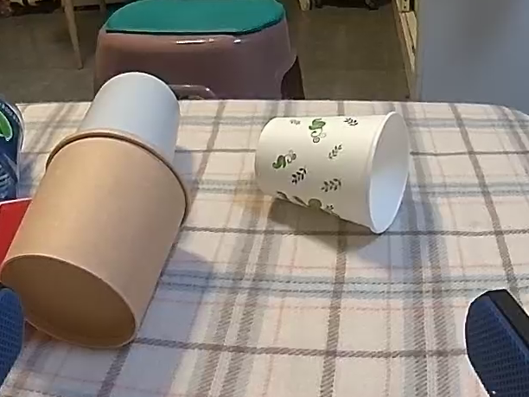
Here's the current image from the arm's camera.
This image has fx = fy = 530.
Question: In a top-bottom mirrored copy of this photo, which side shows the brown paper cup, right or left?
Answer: Left

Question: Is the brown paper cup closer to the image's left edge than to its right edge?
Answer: Yes

